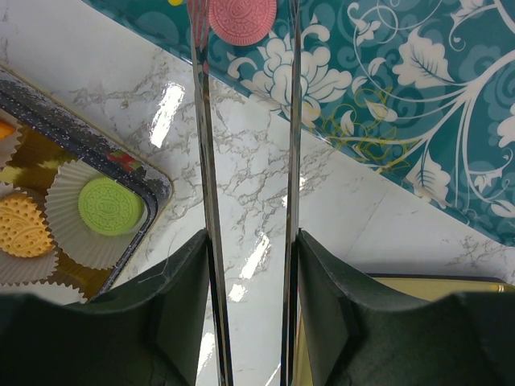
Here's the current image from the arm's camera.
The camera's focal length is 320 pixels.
Query: Please report the distance between the fingertips and the round orange cookie located at <24, 233>.
(1) 184 mm
(2) 117 mm
(3) 74 mm
Result: (1) 184 mm
